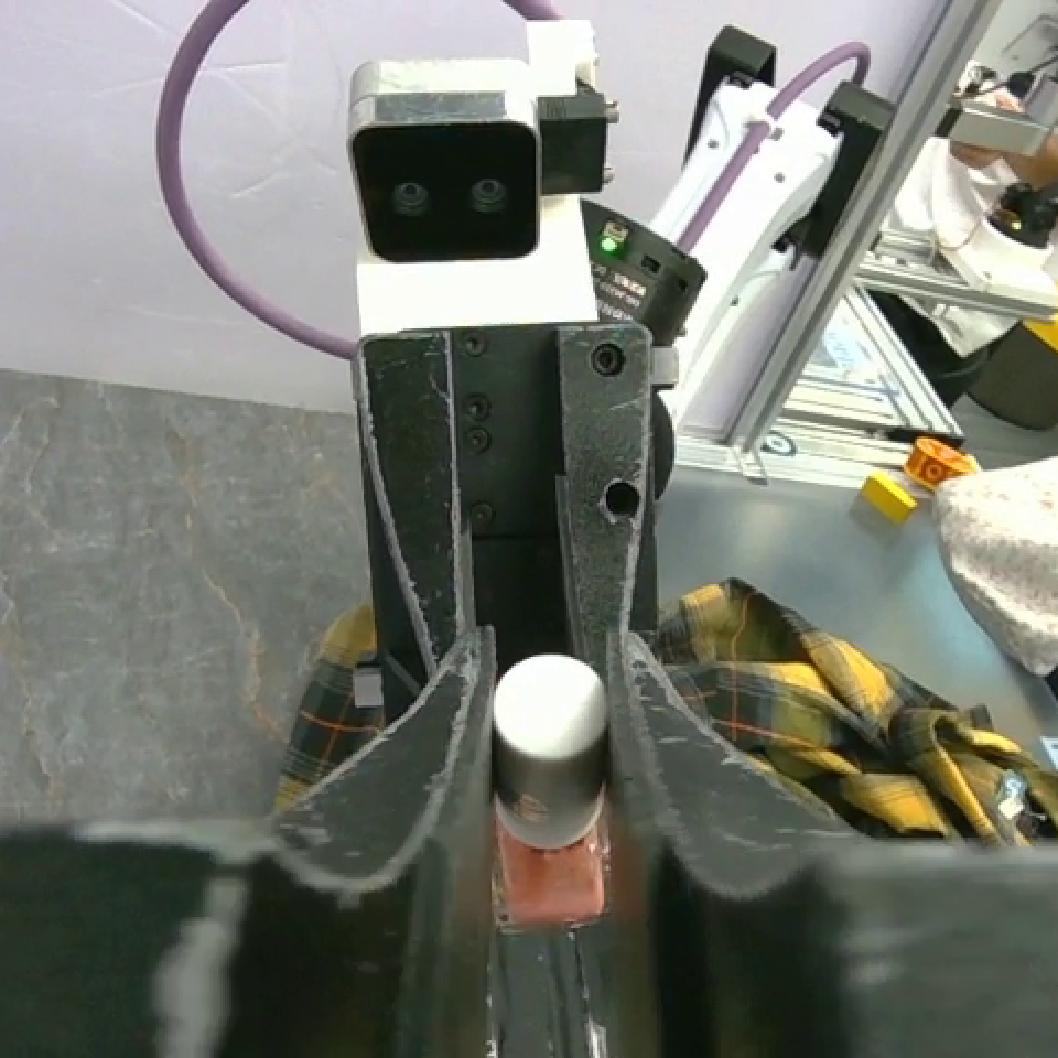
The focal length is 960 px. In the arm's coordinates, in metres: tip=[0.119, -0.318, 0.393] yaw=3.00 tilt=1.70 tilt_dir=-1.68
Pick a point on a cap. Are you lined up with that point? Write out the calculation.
Cap: at (547, 739)
Spot straight below the gripper: below the image
Offset right in the image ~ -0.004 m
Offset up in the image ~ -0.027 m (as if seen from straight overhead; perspective puts the point's pixel above the landing spot)
Image right, in the arm's axes = (cos(yaw), sin(yaw)) = (cos(3.00), sin(3.00)) = (-0.990, 0.141)
Image up, in the arm's axes = (-sin(yaw), cos(yaw)) = (-0.141, -0.990)
Move = offset right * image right + offset up * image up = -0.004 * (-0.990, 0.141) + (-0.027) * (-0.141, -0.990) = (0.008, 0.026) m
Goal = tip + move = (0.119, -0.318) + (0.008, 0.026) = (0.127, -0.292) m
Distance to move = sqrt(0.008**2 + 0.026**2) = 0.027 m
Lined up (within 0.02 m)? 0.027 >= 0.02, so no
